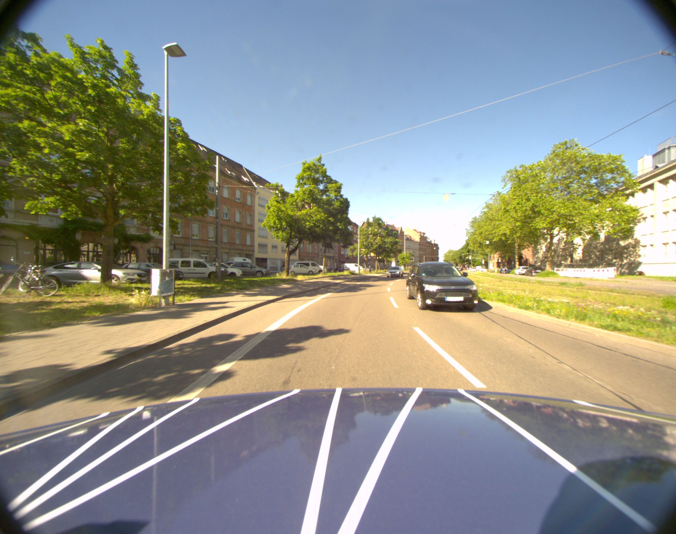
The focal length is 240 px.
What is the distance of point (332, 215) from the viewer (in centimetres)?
2672

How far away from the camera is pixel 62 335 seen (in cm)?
521

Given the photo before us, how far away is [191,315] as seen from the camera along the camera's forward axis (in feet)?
24.3

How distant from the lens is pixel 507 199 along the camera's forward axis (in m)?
34.6

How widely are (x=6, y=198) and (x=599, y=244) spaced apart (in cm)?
6136

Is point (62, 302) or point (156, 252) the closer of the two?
point (62, 302)

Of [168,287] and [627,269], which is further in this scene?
[627,269]

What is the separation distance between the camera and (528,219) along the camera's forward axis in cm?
3099

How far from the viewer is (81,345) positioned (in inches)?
184

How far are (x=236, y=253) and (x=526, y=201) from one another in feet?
130

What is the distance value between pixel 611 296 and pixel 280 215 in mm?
19630

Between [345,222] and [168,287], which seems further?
[345,222]

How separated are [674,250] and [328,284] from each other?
1486 inches

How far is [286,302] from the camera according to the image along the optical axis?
36.4ft

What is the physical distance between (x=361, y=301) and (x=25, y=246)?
87.5ft

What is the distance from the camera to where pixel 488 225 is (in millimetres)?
46751

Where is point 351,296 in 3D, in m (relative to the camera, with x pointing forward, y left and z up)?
(13.16, -0.65, -1.46)

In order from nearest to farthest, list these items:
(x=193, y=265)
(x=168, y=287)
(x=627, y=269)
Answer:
1. (x=168, y=287)
2. (x=193, y=265)
3. (x=627, y=269)

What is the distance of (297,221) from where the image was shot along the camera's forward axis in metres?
21.0

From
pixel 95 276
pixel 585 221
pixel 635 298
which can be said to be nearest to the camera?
pixel 635 298

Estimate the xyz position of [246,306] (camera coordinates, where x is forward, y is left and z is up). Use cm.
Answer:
(913, 357, -141)

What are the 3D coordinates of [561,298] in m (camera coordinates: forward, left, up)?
(10.45, -9.79, -1.25)

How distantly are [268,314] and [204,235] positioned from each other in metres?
29.2
